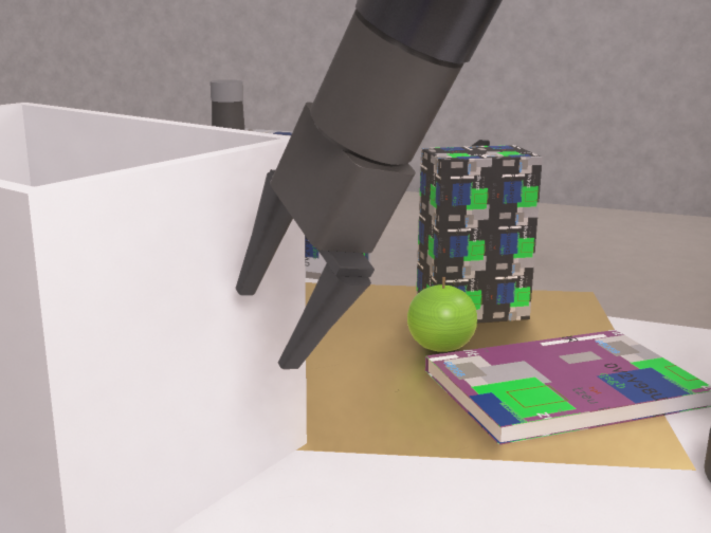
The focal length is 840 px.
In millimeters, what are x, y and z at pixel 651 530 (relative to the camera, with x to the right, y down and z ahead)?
(179, 160, 510)

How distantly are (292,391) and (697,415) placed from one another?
31.8 centimetres

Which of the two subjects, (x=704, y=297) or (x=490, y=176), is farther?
(x=704, y=297)

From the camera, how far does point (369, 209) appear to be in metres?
0.416

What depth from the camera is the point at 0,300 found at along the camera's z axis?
0.418 m

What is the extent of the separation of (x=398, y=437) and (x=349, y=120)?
0.296 meters

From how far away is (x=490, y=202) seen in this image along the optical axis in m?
0.792

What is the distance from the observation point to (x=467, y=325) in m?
0.737

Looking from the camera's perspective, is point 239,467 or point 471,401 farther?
point 471,401

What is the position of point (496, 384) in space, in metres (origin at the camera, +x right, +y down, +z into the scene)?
(0.112, 0.093, 0.665)

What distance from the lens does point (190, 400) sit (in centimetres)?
49.5

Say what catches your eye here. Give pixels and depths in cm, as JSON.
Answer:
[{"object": "box", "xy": [480, 225], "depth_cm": 79.7}, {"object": "book", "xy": [565, 385], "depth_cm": 66.5}]

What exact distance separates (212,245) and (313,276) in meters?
2.191

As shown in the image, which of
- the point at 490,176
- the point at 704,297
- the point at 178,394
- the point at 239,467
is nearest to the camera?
the point at 178,394

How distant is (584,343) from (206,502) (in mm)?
378

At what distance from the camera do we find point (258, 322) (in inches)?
21.00

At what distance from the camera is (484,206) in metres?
0.791

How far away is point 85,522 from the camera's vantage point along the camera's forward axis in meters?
0.446
